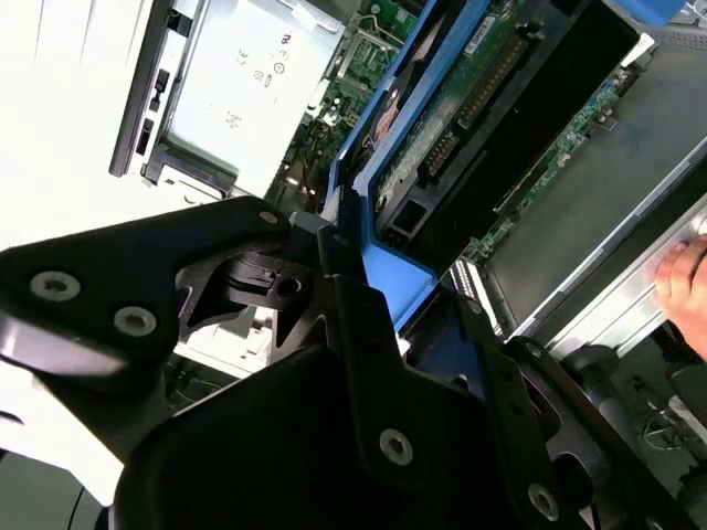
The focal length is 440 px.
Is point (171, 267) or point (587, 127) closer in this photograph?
point (171, 267)

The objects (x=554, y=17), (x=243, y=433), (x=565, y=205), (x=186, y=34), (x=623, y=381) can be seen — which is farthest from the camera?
(x=623, y=381)

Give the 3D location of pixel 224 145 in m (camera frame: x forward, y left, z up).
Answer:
(0.297, 0.087, 0.080)

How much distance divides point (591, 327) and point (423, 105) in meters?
0.538

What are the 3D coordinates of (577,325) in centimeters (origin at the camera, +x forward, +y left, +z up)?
(57.5, -29.8, -8.3)

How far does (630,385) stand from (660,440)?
0.318m

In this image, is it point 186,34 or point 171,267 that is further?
point 186,34

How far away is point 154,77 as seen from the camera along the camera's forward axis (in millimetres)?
264

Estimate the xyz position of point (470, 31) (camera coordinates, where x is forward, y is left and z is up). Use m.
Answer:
(0.132, -0.036, 0.071)

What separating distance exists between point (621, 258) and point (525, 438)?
28.9 cm

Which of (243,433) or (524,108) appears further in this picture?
(524,108)

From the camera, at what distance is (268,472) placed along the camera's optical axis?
62 millimetres

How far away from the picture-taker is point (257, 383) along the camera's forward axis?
74 mm

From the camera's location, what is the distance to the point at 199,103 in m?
0.282

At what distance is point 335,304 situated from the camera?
0.298ft

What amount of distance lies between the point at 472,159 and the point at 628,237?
0.252 meters

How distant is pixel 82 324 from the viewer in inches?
2.51

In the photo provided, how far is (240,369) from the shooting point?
2.089ft

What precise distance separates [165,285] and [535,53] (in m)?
0.101

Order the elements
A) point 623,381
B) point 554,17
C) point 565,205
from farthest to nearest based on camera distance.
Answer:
point 623,381
point 565,205
point 554,17

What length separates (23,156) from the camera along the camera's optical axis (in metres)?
0.474

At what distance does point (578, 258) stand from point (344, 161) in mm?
231

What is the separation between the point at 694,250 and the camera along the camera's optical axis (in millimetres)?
486
